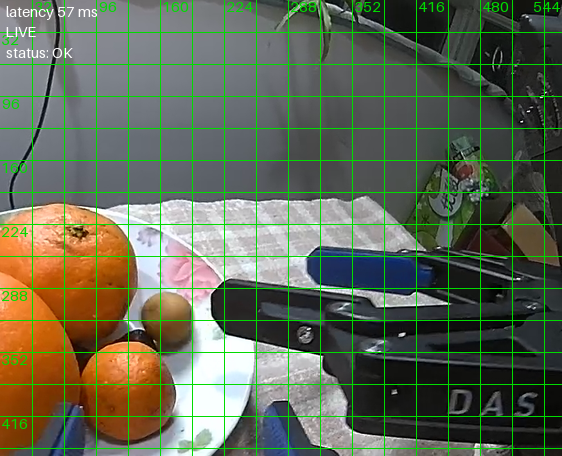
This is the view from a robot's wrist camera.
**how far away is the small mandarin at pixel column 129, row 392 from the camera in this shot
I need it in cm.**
13.8

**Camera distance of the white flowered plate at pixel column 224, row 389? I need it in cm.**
17.2

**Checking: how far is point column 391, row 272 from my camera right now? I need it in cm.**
19.3

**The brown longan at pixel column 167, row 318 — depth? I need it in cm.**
18.8

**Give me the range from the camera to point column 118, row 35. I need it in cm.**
36.6

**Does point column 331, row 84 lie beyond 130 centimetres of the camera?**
nope

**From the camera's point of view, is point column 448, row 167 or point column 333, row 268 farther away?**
point column 448, row 167

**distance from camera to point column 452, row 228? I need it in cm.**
78.5

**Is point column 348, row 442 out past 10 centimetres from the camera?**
yep

